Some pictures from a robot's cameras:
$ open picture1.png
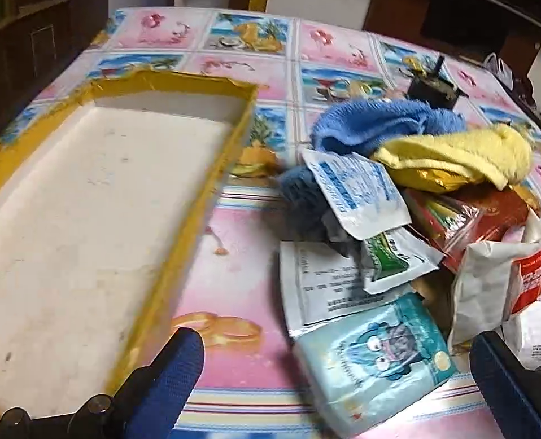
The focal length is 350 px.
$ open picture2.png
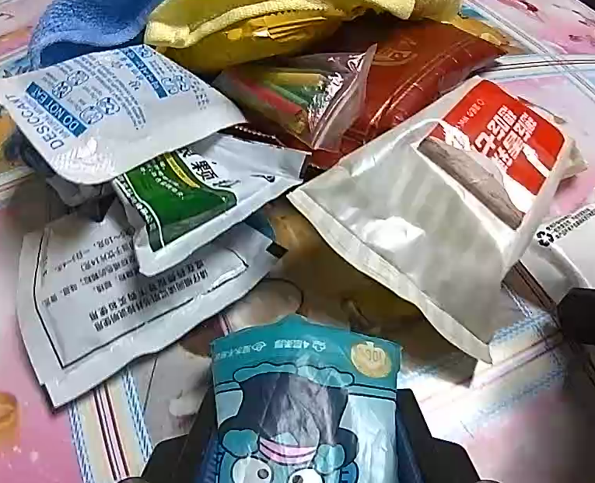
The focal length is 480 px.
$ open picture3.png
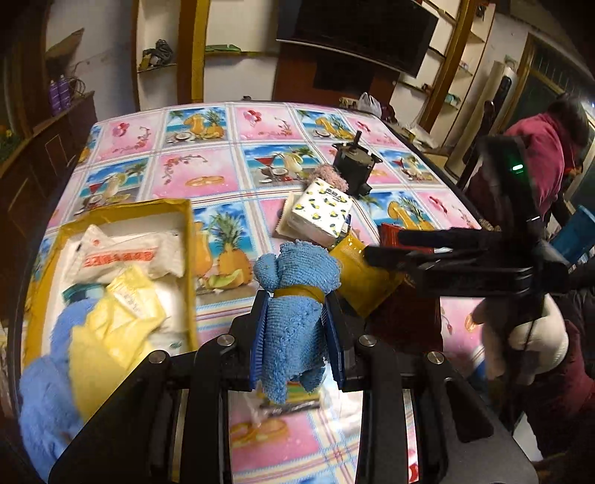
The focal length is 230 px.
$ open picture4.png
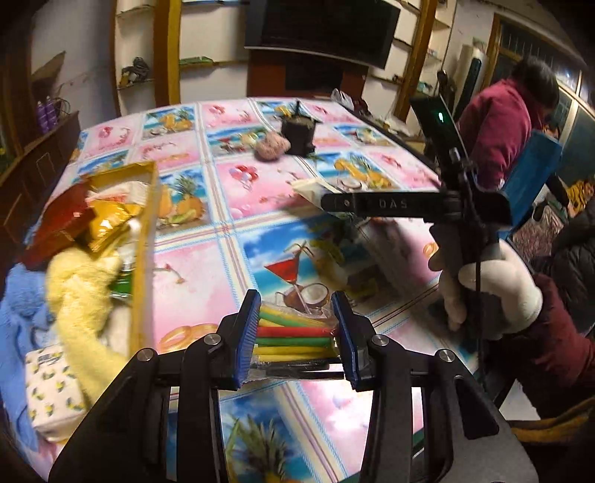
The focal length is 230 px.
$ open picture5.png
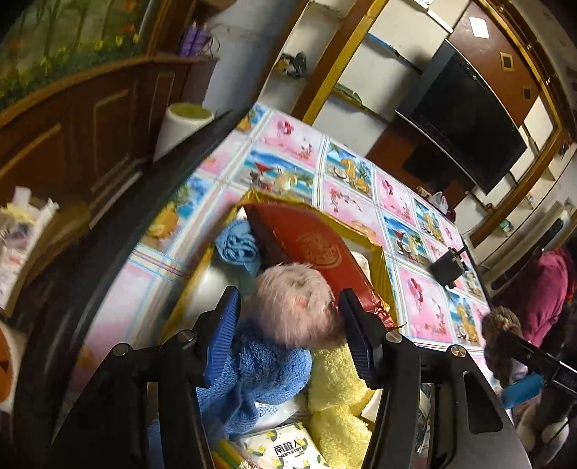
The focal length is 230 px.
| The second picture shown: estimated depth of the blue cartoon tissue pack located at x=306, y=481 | 8.9 cm |
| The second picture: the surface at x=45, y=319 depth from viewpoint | 12.5 cm |
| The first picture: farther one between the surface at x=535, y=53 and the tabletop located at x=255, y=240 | the surface at x=535, y=53 |
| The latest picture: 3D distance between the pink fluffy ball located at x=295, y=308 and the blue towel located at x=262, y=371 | 3.9 cm |
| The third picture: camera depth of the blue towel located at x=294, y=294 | 10.3 cm |
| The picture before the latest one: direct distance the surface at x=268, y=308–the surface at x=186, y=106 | 55.3 cm |
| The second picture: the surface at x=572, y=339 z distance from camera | 13.8 cm |
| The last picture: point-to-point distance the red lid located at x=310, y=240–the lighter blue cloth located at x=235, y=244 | 6.1 cm |
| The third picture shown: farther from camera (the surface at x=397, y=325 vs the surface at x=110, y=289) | the surface at x=397, y=325 |
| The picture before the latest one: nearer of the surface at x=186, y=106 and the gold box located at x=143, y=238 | the gold box located at x=143, y=238 |
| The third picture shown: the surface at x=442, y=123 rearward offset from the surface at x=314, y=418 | 173.1 cm |
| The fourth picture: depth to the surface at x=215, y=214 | 24.5 cm |
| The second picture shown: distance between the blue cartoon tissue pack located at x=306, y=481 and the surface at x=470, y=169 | 10.1 cm |
